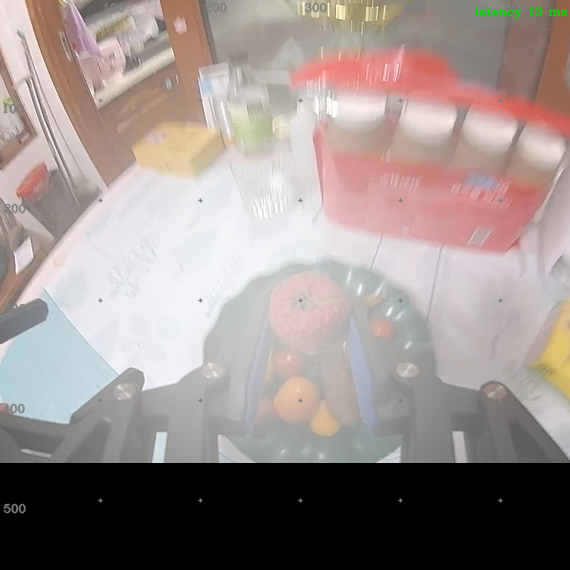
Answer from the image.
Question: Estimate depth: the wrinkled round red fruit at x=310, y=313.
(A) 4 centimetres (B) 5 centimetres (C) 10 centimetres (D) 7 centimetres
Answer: (C) 10 centimetres

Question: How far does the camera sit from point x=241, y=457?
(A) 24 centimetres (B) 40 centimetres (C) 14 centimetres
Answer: (A) 24 centimetres

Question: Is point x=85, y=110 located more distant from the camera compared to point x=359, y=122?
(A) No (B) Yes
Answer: (B) Yes

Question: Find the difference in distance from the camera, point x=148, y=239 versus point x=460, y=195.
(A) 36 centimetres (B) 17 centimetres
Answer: (B) 17 centimetres

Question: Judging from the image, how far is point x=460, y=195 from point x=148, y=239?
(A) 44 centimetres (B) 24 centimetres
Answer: (A) 44 centimetres

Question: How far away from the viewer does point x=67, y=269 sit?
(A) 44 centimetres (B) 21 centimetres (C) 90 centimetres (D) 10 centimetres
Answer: (A) 44 centimetres

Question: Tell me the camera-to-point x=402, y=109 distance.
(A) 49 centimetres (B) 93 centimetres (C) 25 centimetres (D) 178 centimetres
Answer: (C) 25 centimetres

